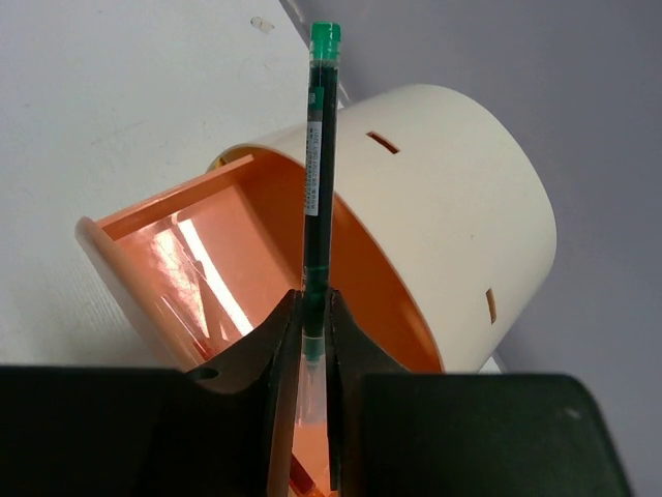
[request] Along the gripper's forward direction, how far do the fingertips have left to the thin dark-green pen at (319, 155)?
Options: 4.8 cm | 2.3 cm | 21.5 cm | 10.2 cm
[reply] 2.3 cm
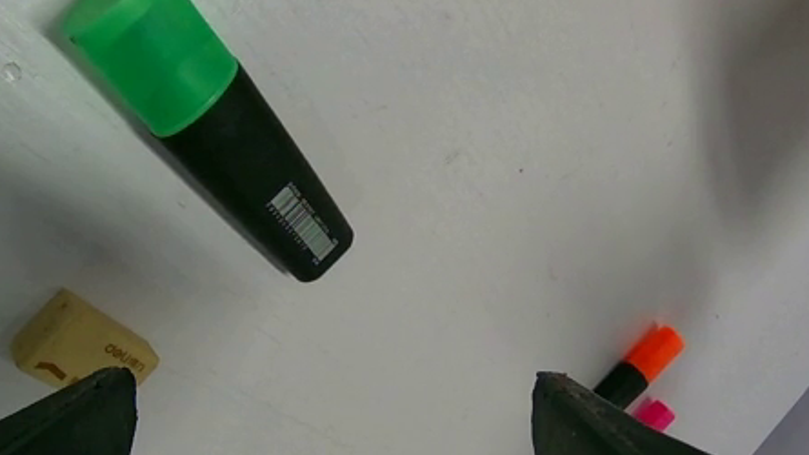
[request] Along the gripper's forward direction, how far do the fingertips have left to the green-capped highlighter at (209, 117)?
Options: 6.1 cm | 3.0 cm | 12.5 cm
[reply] 6.1 cm
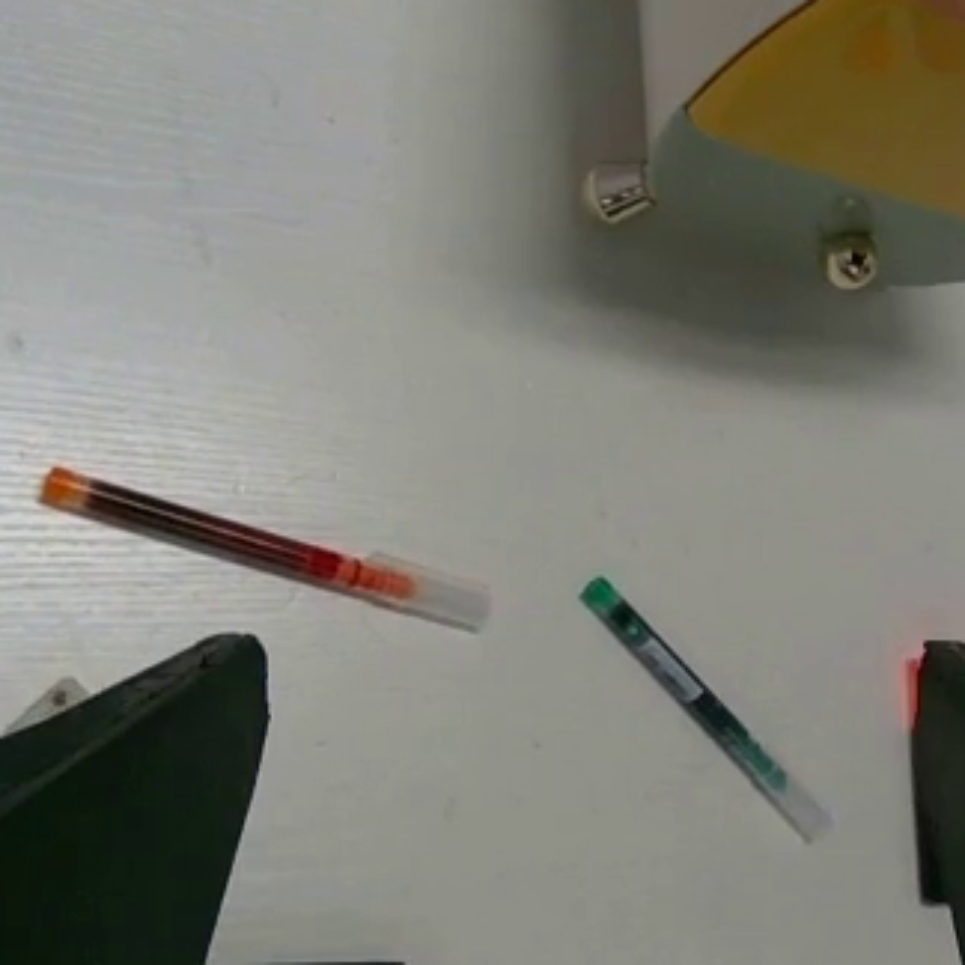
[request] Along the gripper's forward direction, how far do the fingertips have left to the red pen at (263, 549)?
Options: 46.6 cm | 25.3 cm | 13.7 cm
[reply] 13.7 cm
